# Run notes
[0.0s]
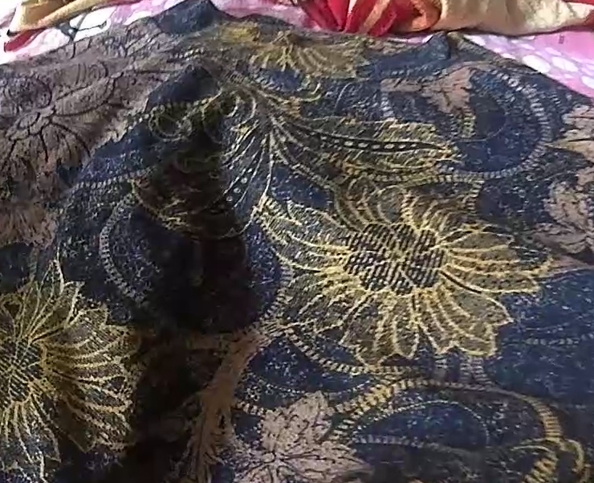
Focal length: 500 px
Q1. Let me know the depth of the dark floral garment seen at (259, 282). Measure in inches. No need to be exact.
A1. 8 inches

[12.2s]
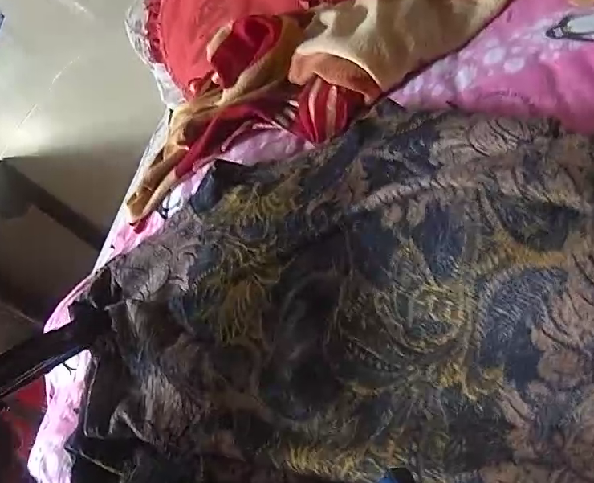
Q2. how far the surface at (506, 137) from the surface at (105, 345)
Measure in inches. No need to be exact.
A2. 13 inches

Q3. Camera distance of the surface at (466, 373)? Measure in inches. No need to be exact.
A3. 7 inches

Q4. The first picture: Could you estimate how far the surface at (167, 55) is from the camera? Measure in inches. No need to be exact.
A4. 9 inches

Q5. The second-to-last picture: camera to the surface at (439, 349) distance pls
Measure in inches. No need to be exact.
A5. 7 inches

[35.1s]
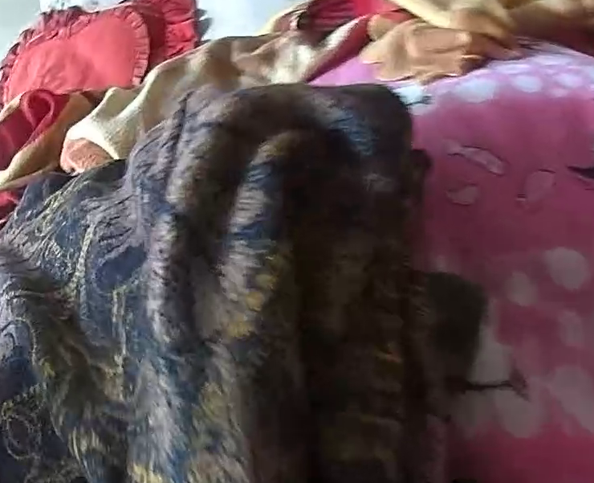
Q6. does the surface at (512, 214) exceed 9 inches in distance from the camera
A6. no

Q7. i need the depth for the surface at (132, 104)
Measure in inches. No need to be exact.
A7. 11 inches

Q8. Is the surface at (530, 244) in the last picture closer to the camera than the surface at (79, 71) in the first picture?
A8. yes

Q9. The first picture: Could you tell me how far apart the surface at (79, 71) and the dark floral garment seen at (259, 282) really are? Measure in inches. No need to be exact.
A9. 6 inches

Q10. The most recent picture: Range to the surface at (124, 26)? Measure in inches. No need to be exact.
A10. 25 inches

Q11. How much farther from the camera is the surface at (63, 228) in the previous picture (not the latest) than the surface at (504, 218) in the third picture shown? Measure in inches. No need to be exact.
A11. 67 inches

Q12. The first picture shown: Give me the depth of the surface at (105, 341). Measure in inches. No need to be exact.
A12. 6 inches

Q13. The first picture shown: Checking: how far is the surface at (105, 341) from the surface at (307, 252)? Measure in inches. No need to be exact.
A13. 3 inches

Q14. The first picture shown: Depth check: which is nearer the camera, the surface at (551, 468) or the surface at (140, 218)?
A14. the surface at (551, 468)

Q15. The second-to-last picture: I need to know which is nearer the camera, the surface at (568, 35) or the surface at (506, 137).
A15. the surface at (506, 137)

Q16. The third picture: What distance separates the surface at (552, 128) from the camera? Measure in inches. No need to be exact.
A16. 7 inches

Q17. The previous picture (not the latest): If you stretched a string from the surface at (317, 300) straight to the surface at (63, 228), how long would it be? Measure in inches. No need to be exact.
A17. 73 inches

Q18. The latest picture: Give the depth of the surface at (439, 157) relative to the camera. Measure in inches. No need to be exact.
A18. 7 inches

